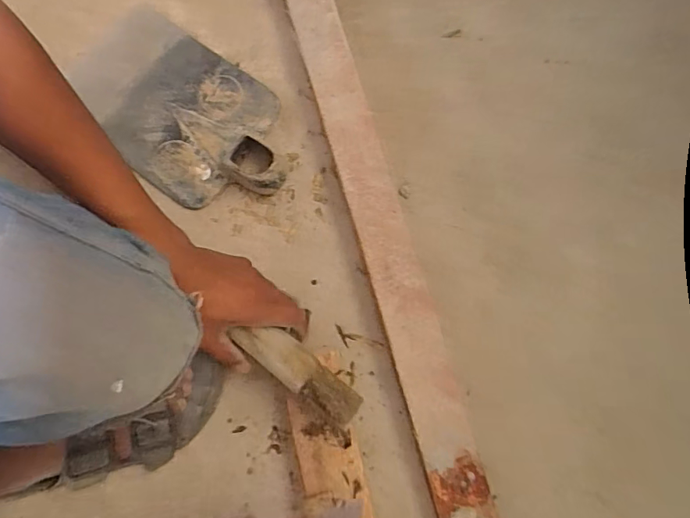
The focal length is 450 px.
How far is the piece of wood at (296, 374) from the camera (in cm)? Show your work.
Edges: (234, 327), (349, 425)
Physical size ≈ 14.0 cm
Apparent size = √((349 - 234)² + (425 - 327)²) = 151 px
Depth = focal length · physical size / apparent size = 450 · 14.0 / 151 = 41.7 cm
